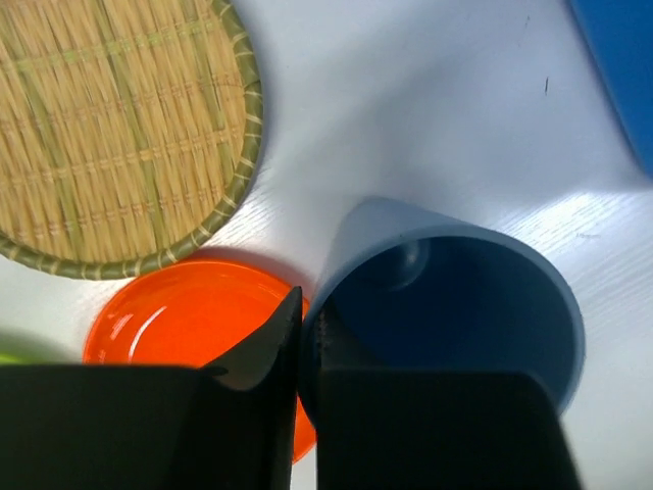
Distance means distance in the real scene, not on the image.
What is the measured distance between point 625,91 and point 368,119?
0.13m

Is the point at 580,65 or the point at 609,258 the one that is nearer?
the point at 580,65

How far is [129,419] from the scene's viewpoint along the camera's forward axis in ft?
0.10

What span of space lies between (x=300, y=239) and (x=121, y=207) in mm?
99

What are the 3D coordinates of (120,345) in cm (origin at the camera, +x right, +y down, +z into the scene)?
(-12.1, 5.7, 23.4)

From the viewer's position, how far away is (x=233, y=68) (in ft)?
0.65

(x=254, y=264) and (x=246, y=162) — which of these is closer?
(x=246, y=162)

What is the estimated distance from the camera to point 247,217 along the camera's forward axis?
9.13 inches

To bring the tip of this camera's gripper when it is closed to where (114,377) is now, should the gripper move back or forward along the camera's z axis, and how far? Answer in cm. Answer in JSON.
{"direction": "back", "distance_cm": 11.6}

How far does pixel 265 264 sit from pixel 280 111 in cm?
8.8

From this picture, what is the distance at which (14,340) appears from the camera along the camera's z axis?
0.24 meters

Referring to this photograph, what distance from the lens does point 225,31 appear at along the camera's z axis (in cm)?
19.5

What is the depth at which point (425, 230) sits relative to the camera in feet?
0.37

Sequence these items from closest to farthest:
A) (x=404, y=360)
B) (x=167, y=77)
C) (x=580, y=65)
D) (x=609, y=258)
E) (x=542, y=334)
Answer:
(x=542, y=334) < (x=404, y=360) < (x=167, y=77) < (x=580, y=65) < (x=609, y=258)

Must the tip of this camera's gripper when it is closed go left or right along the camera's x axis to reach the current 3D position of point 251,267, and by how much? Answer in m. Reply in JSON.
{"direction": "left", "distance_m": 0.036}

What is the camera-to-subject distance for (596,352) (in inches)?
10.57

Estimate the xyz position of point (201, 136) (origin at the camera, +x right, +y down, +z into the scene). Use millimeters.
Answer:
(-66, -59, 210)

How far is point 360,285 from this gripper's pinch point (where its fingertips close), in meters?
0.09

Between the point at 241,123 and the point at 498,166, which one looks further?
the point at 498,166

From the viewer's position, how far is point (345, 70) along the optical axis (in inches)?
8.61

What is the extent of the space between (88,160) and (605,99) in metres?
0.29

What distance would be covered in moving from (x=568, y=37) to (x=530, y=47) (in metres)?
0.02

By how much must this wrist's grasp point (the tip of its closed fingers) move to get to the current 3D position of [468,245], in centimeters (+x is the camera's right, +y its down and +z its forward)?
(7.3, -1.8, 3.8)

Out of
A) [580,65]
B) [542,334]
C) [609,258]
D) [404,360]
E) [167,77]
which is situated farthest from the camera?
[609,258]

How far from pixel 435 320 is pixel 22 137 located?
23.1cm

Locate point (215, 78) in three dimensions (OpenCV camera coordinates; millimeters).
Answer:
(-56, -87, 202)

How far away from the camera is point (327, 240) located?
23.8 cm
